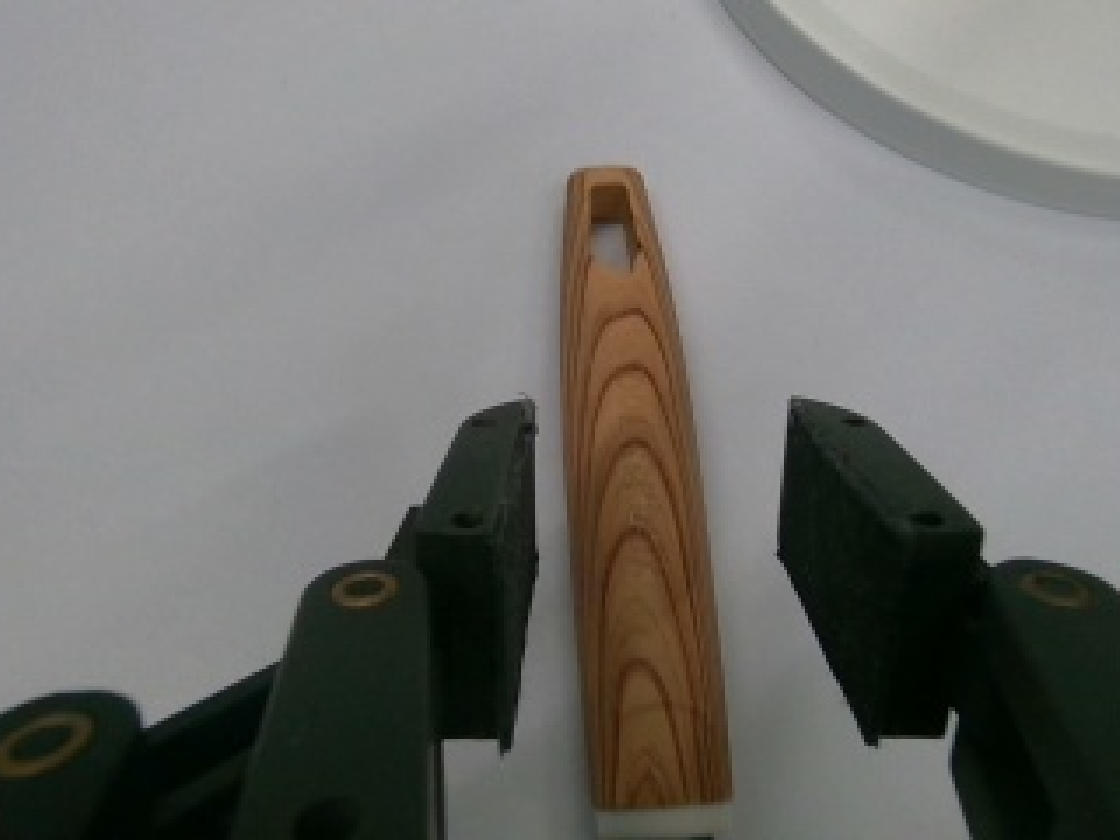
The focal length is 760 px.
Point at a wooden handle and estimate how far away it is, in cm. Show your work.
Position in the image: (638, 554)
Opposite edges: (568, 494), (697, 482)
Size in pixels = √((697 - 568)² + (494 - 482)²) = 130 px
Real size ≈ 2.2 cm
Distance = focal length × real size / size in pixels = 760 × 2.2 / 130 = 12.9 cm
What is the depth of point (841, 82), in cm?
16.7
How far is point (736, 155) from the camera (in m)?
0.168
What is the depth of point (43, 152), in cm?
16.8
